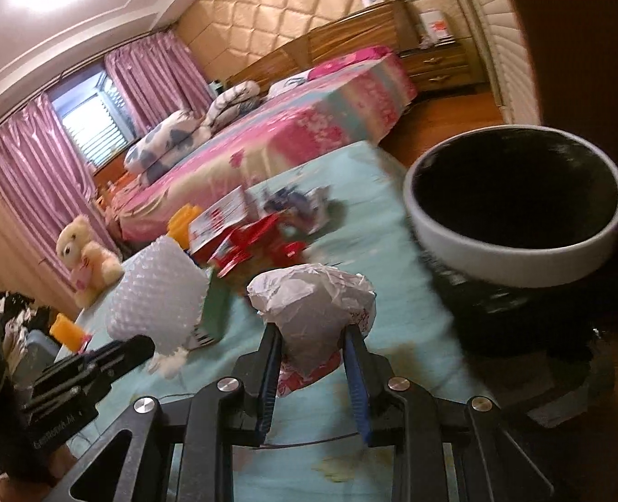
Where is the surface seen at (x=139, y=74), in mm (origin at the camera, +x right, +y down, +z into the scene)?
(-1786, -1891, 2152)

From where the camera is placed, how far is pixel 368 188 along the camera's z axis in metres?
0.296

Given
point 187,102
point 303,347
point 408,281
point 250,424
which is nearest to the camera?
point 250,424

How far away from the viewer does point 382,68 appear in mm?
1421

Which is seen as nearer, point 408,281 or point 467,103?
point 408,281

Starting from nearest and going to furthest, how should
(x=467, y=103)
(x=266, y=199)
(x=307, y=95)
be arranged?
(x=266, y=199)
(x=307, y=95)
(x=467, y=103)

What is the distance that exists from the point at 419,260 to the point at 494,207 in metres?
0.122

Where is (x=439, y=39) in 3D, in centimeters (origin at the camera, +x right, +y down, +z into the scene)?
(94.1, -155.3, 146.0)

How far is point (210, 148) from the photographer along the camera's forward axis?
120.3cm

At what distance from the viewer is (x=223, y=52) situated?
2481mm

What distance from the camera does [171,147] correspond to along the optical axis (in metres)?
1.572

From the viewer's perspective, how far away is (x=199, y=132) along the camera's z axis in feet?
5.399

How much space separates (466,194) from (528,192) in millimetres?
70

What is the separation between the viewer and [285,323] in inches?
4.28

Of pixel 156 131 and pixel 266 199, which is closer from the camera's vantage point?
pixel 266 199

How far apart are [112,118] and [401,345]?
145.41 inches

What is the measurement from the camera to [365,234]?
9.58 inches

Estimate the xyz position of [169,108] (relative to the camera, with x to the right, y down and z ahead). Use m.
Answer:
(-1.476, -1.527, 2.464)

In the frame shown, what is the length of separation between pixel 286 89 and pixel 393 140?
46.33 inches

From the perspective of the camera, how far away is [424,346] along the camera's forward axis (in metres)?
0.147

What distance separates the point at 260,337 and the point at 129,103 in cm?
306.1

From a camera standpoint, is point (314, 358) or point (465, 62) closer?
point (314, 358)

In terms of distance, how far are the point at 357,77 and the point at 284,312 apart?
4.591ft
